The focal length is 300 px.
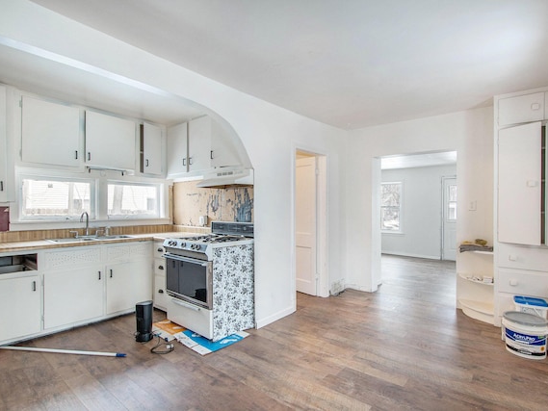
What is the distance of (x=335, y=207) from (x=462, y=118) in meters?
2.02

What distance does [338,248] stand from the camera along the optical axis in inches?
182

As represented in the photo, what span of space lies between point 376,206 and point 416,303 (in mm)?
1520

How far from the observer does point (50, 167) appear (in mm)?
3467

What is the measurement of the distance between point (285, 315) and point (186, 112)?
9.22ft

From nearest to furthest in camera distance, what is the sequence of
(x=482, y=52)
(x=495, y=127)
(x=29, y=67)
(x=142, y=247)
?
(x=482, y=52) < (x=29, y=67) < (x=495, y=127) < (x=142, y=247)

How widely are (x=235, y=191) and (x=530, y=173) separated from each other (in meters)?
3.18

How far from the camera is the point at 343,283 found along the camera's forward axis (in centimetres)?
470

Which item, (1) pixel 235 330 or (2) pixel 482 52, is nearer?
(2) pixel 482 52

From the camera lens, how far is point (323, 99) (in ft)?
11.0

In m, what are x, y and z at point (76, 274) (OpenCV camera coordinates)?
(-2.10, 0.74, 3.25)

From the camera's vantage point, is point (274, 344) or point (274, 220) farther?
point (274, 220)

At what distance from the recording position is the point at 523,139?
9.62ft

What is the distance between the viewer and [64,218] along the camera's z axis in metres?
3.79

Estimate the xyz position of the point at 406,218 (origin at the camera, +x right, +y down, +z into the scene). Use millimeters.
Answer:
(3584, 362, 7878)

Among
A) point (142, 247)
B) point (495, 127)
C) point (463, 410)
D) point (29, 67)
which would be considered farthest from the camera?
point (142, 247)

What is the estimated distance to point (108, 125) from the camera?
3.83 metres

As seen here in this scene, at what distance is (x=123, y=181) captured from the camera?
170 inches

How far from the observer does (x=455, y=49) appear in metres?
2.22

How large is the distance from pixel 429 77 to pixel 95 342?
4078 millimetres

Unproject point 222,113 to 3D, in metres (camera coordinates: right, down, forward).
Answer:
(-0.51, -0.93, 3.00)

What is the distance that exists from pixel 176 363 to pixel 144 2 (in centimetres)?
265

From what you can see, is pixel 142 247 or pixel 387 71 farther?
pixel 142 247
